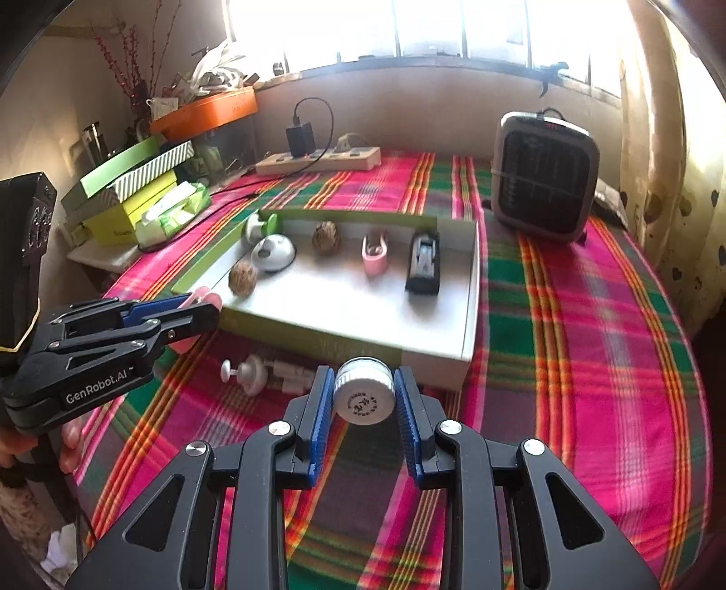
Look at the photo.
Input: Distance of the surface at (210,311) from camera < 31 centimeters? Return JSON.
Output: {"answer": true}
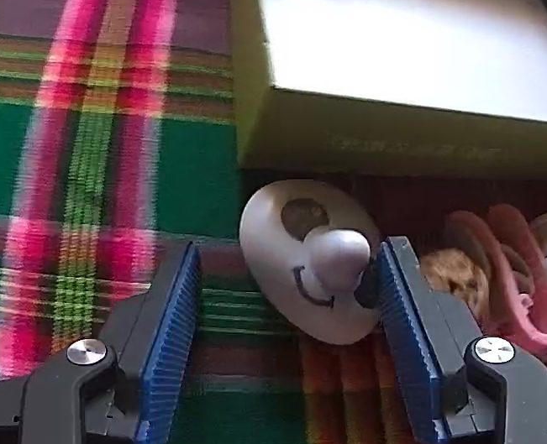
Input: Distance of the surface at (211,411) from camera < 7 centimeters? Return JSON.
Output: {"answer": false}
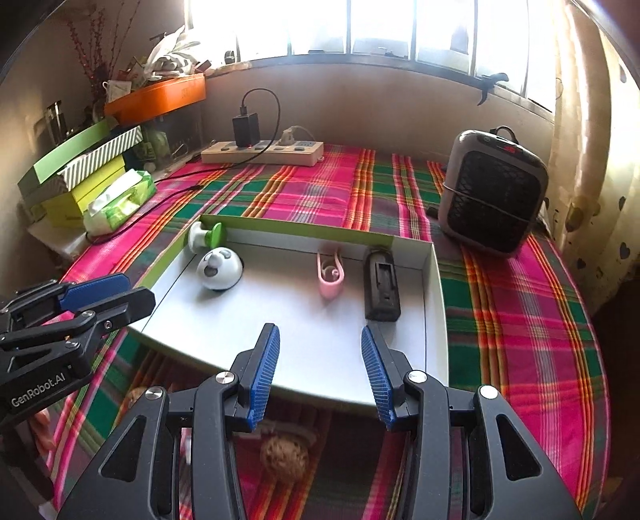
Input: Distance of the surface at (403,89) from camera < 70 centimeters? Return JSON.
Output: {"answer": true}
